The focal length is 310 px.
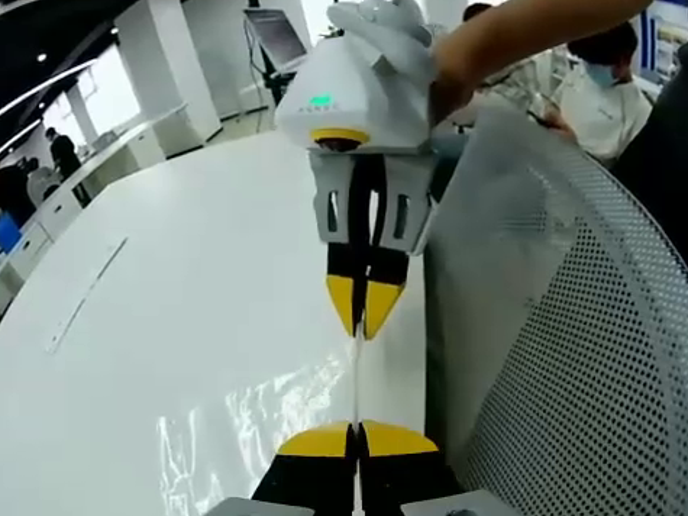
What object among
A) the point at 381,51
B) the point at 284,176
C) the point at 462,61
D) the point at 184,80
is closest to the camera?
the point at 381,51

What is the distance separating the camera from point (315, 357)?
0.260 metres

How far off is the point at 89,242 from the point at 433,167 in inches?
33.46

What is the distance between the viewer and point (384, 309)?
7.77 inches

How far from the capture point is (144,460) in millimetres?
198

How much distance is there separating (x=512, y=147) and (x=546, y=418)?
0.215 m

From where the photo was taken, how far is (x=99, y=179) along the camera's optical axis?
2546mm

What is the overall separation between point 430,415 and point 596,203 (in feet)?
0.633

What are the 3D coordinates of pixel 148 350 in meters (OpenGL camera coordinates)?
(-0.234, -0.104, -0.300)

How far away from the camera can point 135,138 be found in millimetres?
2511

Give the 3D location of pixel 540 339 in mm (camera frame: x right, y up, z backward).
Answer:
(129, -51, -166)

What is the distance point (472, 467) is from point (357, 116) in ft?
0.742

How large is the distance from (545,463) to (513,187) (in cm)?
20.9

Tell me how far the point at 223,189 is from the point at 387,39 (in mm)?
535

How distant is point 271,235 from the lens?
1.351ft

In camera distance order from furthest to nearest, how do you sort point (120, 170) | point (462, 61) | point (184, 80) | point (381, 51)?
1. point (184, 80)
2. point (120, 170)
3. point (462, 61)
4. point (381, 51)

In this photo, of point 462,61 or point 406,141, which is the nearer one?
point 406,141

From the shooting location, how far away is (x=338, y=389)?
0.765 ft

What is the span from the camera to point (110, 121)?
3.902 metres

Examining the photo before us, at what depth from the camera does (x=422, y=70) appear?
12.1cm

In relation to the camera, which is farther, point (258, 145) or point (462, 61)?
point (258, 145)

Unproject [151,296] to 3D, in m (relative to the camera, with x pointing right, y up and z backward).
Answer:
(-0.275, -0.049, -0.374)

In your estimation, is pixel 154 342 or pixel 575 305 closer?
pixel 575 305
